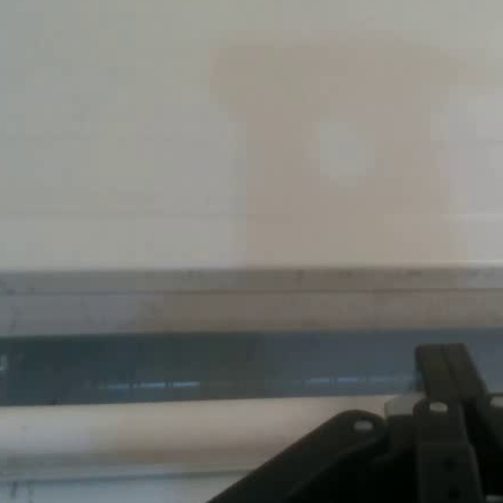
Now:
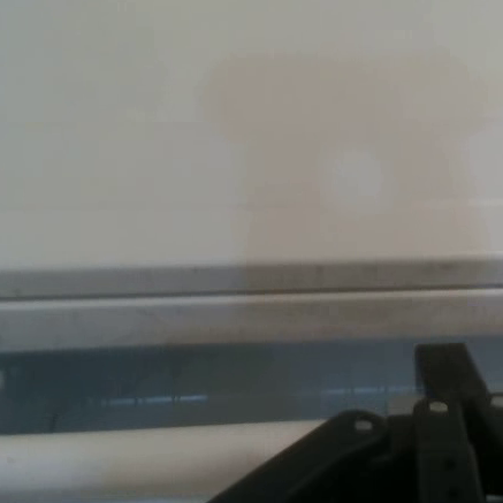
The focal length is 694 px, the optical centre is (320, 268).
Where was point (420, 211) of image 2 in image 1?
[401, 220]
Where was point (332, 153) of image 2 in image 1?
[321, 165]
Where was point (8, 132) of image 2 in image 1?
[24, 141]
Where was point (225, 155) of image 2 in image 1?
[222, 165]
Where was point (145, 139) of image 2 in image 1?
[149, 149]
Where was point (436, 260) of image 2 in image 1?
[414, 266]
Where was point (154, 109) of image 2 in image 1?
[158, 121]
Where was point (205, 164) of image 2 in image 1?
[204, 173]
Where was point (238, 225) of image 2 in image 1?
[233, 230]
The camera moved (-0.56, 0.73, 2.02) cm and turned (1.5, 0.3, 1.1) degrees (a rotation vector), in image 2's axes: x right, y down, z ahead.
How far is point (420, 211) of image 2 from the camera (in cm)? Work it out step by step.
In image 1: (401, 220)
Lens distortion: small
With the camera's turn undone = (401, 220) rotated by (-1.5, -0.3, -1.1) degrees = (396, 237)
Parallax in y = 237 - 211 = 26 px
Pixels from centre = 237 - 268 = -31 px
Depth = (focal length * move down - pixels from centre * move ahead) / parallax = (694 * 0.73 - (-31) * 2.02) / 26 = (506.62 - (-62.62)) / 26 = 569.24 / 26 = 21.9 cm
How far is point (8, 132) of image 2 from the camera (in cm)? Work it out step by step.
In image 1: (24, 141)
Lens distortion: small
With the camera's turn undone = (24, 141) rotated by (-1.5, -0.3, -1.1) degrees = (19, 165)
Parallax in y = 165 - 132 = 33 px
Pixels from centre = 165 - 268 = -103 px
Depth = (focal length * move down - pixels from centre * move ahead) / parallax = (694 * 0.73 - (-103) * 2.02) / 33 = (506.62 - (-208.06)) / 33 = 714.68 / 33 = 21.7 cm
